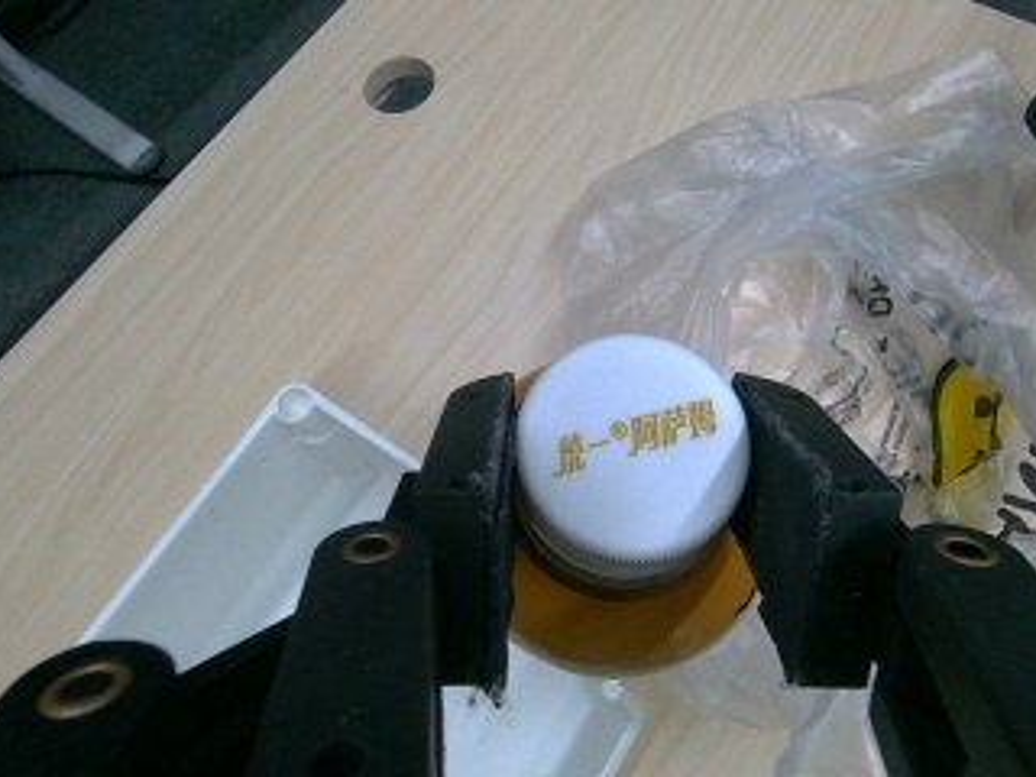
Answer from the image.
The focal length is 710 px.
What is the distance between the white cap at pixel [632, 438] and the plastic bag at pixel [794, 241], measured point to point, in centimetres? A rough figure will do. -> 32 centimetres
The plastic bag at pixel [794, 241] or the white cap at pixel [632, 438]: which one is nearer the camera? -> the white cap
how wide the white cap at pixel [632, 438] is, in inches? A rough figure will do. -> 1 inch
